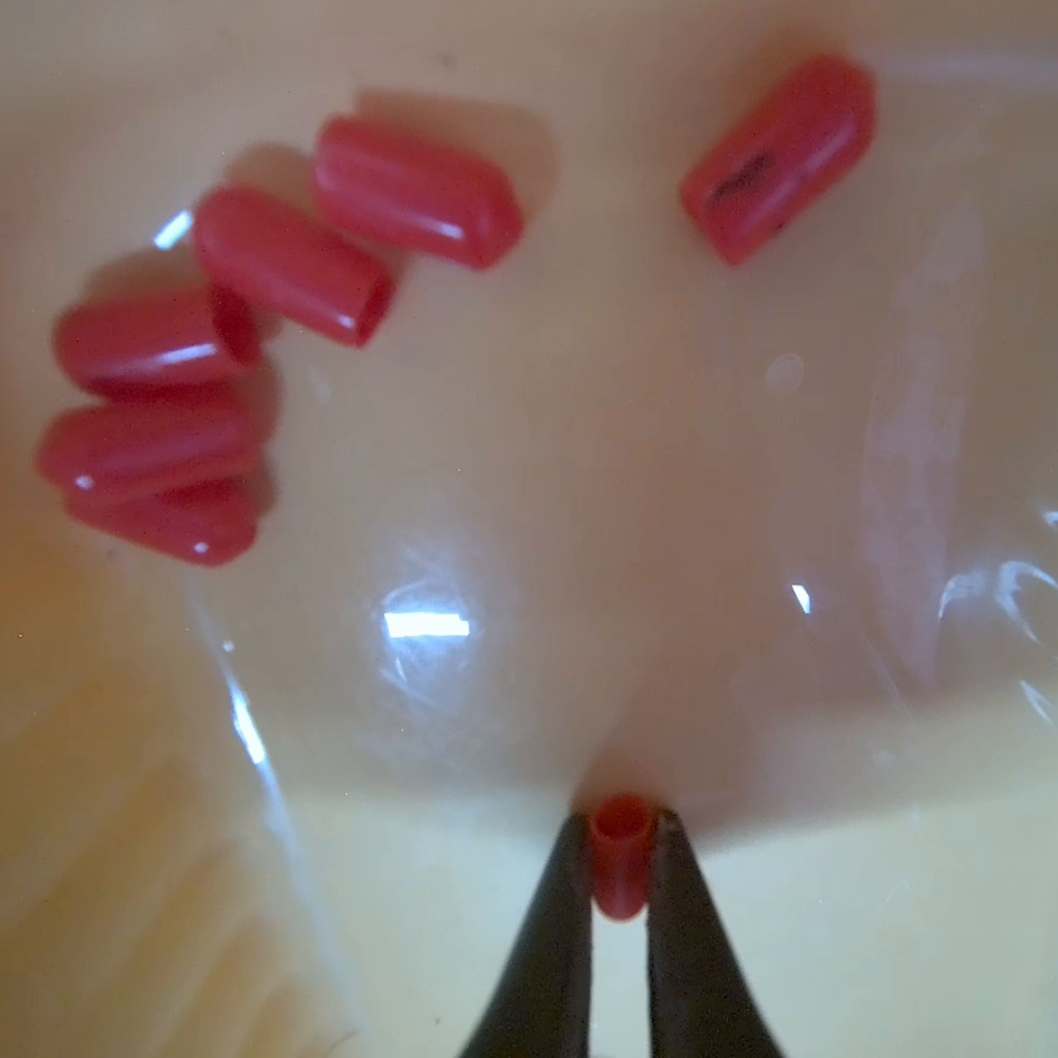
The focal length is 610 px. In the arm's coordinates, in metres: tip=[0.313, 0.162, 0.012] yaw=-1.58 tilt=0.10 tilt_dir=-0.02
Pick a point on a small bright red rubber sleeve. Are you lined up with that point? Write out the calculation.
Small bright red rubber sleeve: at (795, 145)
Spot straight below the gripper: (617, 854)
Error right in the image ≈ 0.016 m
Error up in the image ≈ 0.090 m
Image right, in the arm's axes = (cos(yaw), sin(yaw)) = (cos(-1.58), sin(-1.58)) = (-0.009, -1.000)
Image up, in the arm's axes = (-sin(yaw), cos(yaw)) = (1.000, -0.009)
Move = error right × image right + error up × image up = 0.016 × (-0.009, -1.000) + 0.090 × (1.000, -0.009) = (0.090, -0.017) m
Goal = tip + move = (0.313, 0.162) + (0.090, -0.017) = (0.403, 0.145) m
Distance to move = √(0.090² + (-0.017)²) = 0.092 m
Lined up (within 0.02 m)? 0.092 ≥ 0.02, so no
